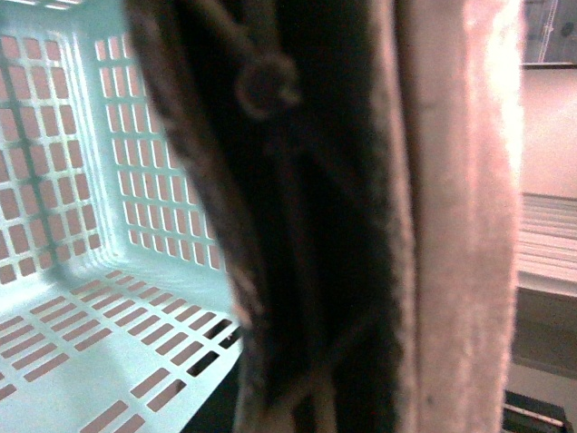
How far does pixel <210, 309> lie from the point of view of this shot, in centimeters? 27.1 centimeters
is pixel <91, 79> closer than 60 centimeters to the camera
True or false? True
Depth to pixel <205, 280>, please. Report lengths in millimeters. 297 millimeters
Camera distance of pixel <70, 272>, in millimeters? 300 millimeters
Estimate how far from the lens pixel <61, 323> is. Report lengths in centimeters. 25.8 centimeters
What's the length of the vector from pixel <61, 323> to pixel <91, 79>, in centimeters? 18.4 centimeters
